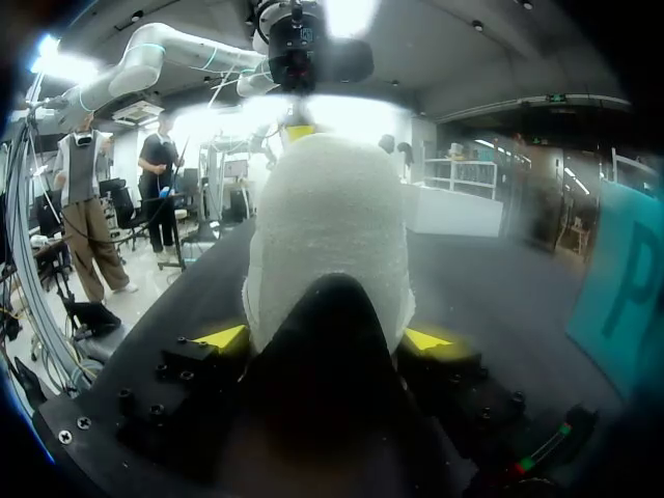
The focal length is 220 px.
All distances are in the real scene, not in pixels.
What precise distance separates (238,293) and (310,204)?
0.15 meters

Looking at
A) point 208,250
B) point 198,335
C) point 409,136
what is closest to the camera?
point 198,335

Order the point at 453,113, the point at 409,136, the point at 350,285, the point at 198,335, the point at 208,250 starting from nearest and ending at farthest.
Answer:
the point at 350,285 < the point at 198,335 < the point at 208,250 < the point at 453,113 < the point at 409,136

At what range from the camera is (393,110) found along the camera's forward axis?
4.05m

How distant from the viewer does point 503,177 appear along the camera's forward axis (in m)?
2.25

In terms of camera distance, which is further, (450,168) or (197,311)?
(450,168)

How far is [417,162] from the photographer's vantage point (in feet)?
14.77

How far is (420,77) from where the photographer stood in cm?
310.7

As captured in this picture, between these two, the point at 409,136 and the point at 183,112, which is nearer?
the point at 183,112

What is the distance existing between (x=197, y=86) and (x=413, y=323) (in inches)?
220.86

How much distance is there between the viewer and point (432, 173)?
4329mm

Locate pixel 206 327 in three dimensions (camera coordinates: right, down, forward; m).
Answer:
(-0.090, 0.058, 0.144)

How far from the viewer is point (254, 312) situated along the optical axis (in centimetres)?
8.7

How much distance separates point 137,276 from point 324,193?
2.56 m

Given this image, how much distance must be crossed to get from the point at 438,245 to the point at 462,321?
236 mm

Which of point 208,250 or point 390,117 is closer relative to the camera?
point 208,250

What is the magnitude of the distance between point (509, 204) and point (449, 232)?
9.884 feet

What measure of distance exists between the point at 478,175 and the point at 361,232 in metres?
3.92

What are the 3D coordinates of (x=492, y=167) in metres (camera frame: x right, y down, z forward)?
(2.574, -1.295, 2.454)

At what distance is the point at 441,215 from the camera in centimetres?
43.3

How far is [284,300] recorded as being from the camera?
7.9cm

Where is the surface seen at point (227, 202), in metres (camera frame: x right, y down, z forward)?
(-1.898, -0.958, 3.928)

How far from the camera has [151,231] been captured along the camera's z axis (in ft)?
6.90
